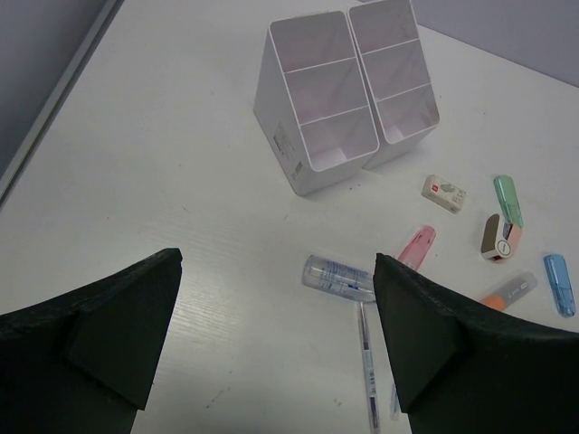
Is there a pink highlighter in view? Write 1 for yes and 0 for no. 1
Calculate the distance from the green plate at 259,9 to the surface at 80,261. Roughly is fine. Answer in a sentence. This photo doesn't show any green plate.
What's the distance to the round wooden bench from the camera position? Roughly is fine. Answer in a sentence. I can't tell, because I don't see any round wooden bench.
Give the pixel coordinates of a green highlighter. 508,200
